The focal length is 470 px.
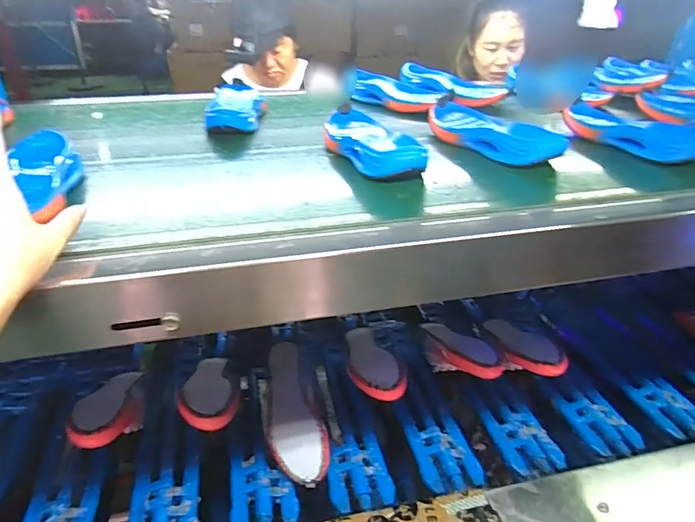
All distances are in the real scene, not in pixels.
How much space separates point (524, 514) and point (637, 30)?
1626 millimetres

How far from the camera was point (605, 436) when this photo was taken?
30.03 inches

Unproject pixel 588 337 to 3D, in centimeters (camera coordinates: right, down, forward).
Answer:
(52.7, 16.7, 102.5)

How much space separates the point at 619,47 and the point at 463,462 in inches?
62.00

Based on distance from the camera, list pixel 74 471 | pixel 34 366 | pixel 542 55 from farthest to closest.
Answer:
pixel 542 55, pixel 34 366, pixel 74 471

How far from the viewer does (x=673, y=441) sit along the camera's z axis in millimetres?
829

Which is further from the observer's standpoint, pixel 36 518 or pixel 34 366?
pixel 34 366

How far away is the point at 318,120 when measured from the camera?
0.850 meters

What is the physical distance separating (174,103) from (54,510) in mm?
712

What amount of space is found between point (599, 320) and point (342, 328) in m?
0.566

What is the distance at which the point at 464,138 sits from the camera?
714 millimetres

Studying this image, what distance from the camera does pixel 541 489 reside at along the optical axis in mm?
648

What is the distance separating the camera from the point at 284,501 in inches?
26.24

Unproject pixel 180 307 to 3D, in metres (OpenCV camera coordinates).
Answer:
(-0.269, 0.075, 0.754)

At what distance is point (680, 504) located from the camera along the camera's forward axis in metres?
0.931

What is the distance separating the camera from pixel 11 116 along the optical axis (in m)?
0.812

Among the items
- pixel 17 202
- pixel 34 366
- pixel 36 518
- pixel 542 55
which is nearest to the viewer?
pixel 17 202

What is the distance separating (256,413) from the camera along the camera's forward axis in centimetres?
79.5

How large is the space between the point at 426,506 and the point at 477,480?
108 millimetres

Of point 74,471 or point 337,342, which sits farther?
point 337,342

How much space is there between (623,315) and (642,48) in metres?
1.069

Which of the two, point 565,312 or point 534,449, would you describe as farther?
point 565,312

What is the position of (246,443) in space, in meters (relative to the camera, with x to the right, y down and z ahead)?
(-0.162, 0.292, 0.748)
